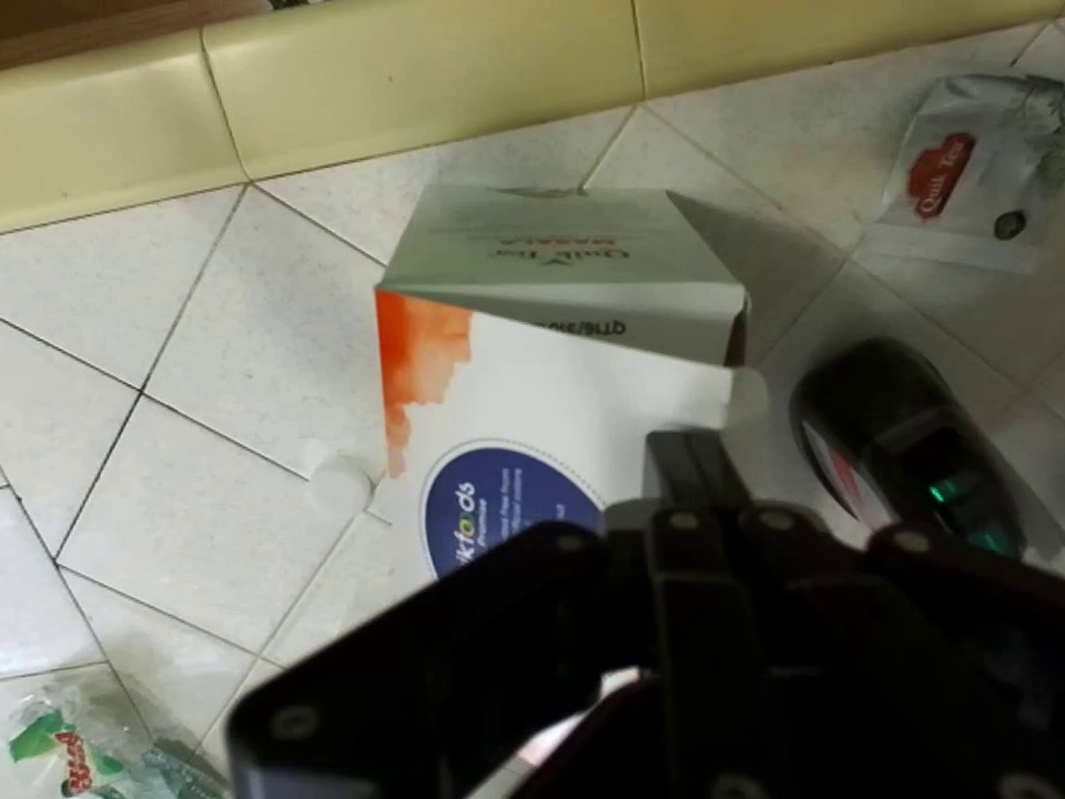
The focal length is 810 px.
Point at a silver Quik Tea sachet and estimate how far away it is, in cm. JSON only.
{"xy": [979, 177], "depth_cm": 31.5}
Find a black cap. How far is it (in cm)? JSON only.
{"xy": [901, 433], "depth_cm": 28.6}
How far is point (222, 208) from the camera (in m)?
0.32
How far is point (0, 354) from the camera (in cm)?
34.6
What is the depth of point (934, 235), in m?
0.33
